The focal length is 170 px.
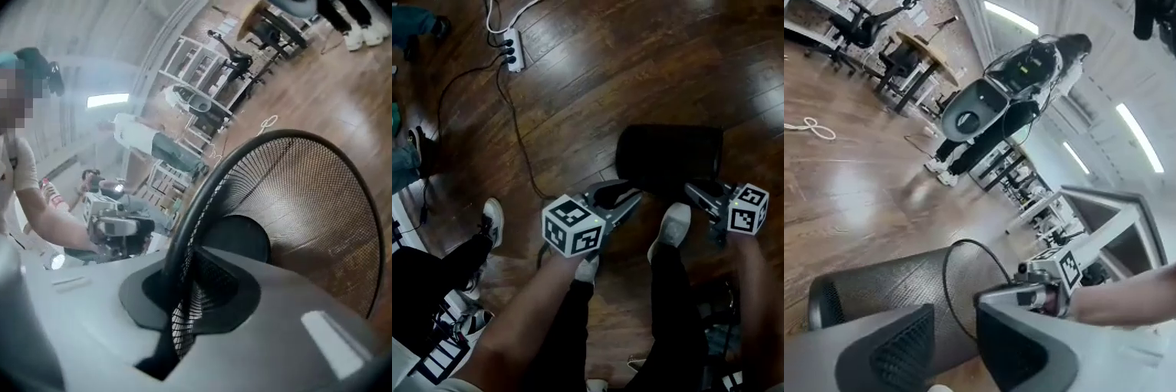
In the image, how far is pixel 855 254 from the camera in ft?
1.064

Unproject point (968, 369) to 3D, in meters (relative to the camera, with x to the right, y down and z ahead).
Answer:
(-0.021, 0.560, 0.367)

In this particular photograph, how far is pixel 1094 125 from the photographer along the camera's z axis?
10.581ft

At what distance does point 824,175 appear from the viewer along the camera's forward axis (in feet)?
1.317

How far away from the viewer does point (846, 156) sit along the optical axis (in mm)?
546

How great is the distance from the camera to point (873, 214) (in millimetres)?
462

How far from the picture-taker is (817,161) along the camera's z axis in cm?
40.9

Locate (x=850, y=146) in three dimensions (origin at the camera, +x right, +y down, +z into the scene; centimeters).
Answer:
(-55.6, -24.3, 61.6)

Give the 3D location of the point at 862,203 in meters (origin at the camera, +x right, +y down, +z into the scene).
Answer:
(-0.372, 0.012, 0.457)

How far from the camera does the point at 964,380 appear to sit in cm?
32.2

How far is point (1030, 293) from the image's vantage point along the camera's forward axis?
0.196 m

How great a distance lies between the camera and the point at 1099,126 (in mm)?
3163

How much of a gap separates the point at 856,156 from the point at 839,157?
0.091 m

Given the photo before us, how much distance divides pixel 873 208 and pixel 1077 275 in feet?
1.890

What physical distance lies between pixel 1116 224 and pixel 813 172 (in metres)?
0.998
